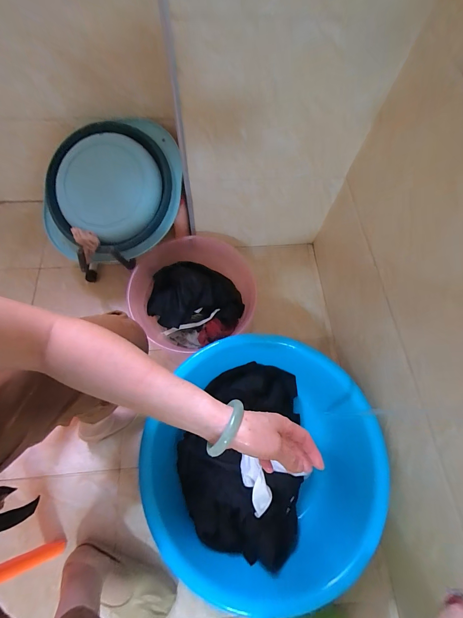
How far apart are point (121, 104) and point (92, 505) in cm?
99.9

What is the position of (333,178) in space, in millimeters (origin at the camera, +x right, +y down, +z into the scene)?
(256, -326, 692)

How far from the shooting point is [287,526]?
57.9 centimetres

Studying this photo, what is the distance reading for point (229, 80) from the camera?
0.46 meters

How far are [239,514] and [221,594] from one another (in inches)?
4.60

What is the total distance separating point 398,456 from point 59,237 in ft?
3.15

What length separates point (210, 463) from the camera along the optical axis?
0.63 metres

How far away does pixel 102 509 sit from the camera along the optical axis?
648 millimetres

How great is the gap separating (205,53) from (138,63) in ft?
0.84

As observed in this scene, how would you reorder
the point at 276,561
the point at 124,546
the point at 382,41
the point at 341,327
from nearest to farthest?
1. the point at 382,41
2. the point at 276,561
3. the point at 124,546
4. the point at 341,327

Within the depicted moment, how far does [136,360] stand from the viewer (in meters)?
0.31

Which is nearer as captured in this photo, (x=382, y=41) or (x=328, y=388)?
(x=382, y=41)

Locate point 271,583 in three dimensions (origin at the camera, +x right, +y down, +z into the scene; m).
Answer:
(0.074, 0.503, 0.505)

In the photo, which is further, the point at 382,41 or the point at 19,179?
the point at 19,179

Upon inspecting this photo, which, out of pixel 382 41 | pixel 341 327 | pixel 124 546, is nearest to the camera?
pixel 382 41

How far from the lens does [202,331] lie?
2.525ft

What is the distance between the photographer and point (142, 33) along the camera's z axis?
55.8cm

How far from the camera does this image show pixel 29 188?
922 millimetres

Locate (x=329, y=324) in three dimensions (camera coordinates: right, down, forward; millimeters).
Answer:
(298, 49, 843)

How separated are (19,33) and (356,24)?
0.67 meters

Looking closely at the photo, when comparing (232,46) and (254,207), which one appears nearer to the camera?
(232,46)

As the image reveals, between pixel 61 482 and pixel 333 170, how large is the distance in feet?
3.30

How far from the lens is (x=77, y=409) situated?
38.4cm
